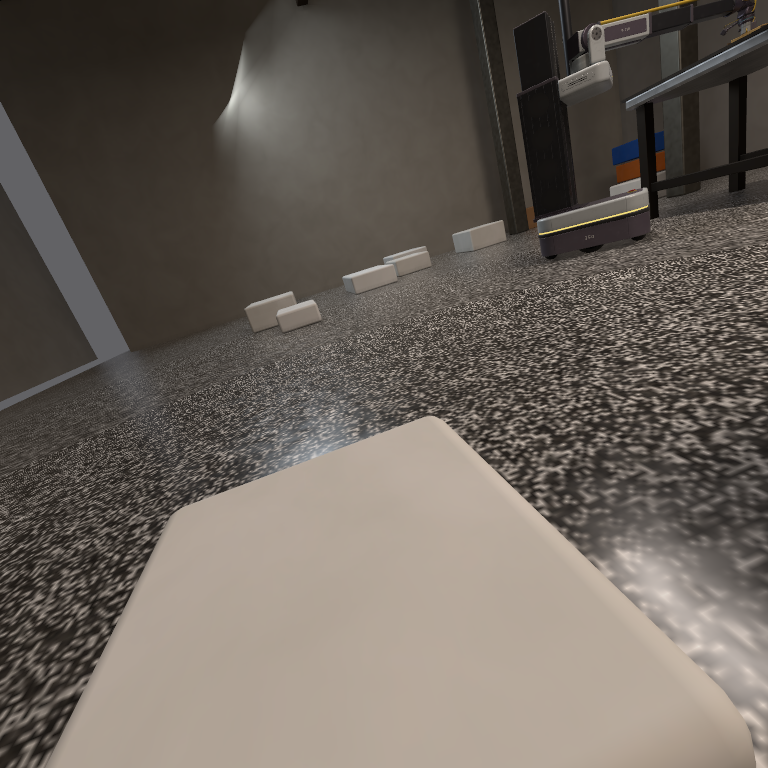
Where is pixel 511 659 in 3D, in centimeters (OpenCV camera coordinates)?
(5.9, 12.7, 18.1)

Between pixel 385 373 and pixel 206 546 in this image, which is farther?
pixel 385 373

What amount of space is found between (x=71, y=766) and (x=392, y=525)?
0.675ft

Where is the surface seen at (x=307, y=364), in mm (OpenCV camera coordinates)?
(-327, -83, 1674)

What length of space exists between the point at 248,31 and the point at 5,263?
422.0cm

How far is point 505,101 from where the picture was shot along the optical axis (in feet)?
15.91

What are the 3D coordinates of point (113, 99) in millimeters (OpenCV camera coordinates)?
(-3247, -3415, 4706)

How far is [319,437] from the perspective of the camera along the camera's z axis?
3.049 ft

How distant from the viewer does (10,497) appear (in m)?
1.17

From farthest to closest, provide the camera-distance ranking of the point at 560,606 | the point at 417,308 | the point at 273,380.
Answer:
the point at 417,308 > the point at 273,380 > the point at 560,606

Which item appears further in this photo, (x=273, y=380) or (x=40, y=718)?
(x=273, y=380)

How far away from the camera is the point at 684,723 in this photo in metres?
0.14

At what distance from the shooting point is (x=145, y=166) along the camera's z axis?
4.95 metres

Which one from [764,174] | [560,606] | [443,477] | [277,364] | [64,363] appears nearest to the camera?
[560,606]

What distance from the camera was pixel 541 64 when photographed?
2076mm

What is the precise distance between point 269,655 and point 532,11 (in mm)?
7791

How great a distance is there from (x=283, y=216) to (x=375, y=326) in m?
4.20

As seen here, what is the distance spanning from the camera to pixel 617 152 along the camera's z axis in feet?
17.68

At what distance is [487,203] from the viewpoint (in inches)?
237.51

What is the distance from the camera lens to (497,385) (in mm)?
914

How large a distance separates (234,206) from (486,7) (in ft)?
12.56

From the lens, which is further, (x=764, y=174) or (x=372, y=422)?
(x=764, y=174)

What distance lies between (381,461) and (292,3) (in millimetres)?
6636
